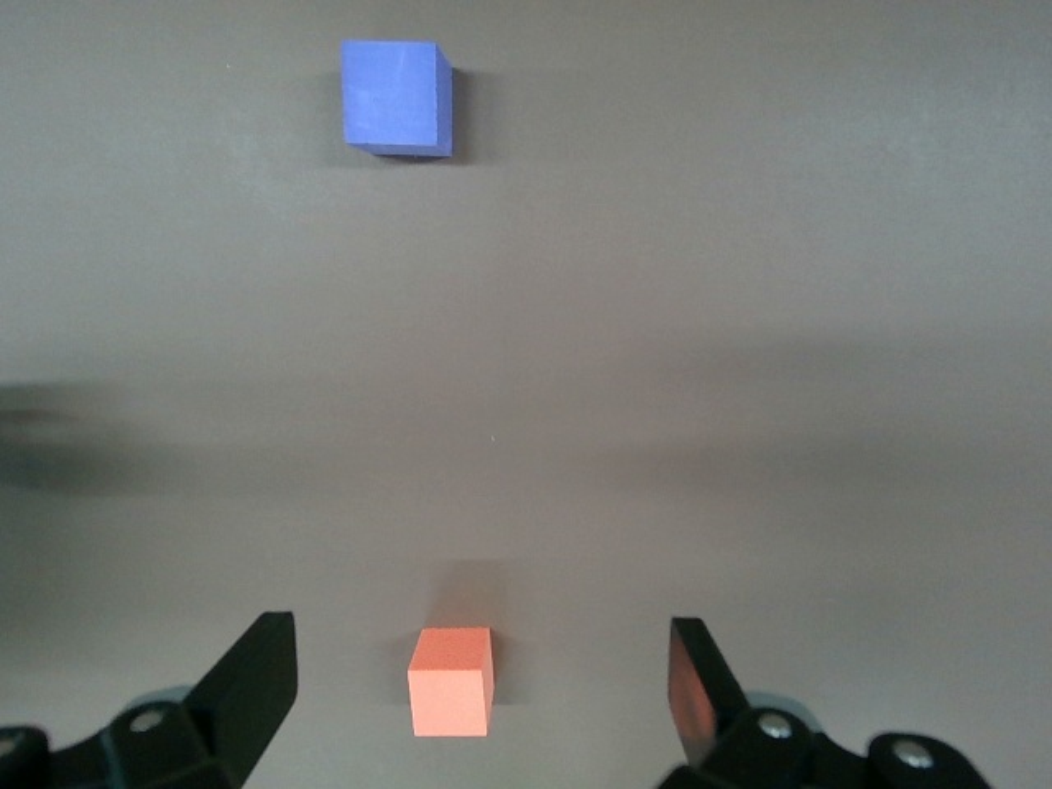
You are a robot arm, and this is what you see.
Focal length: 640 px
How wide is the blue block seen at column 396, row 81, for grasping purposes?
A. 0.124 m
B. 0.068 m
B. 0.068 m
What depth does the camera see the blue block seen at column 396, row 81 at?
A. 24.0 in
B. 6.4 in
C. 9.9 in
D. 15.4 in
D. 15.4 in
